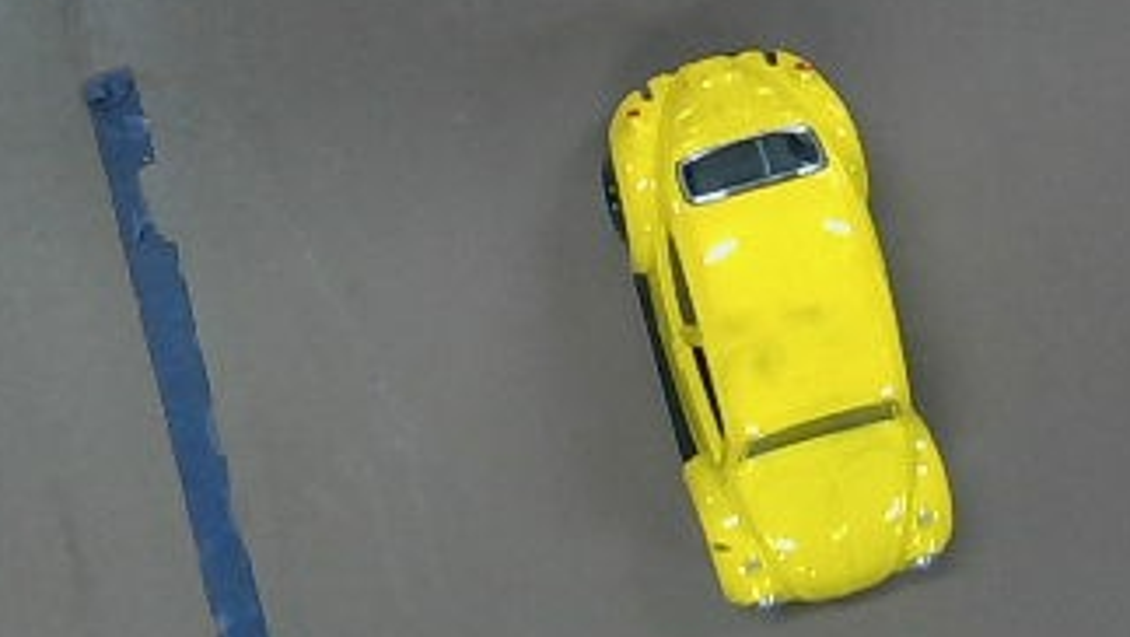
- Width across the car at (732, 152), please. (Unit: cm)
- 4.5 centimeters
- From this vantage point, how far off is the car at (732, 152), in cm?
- 29.5 centimeters
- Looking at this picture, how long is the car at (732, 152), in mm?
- 106 millimeters
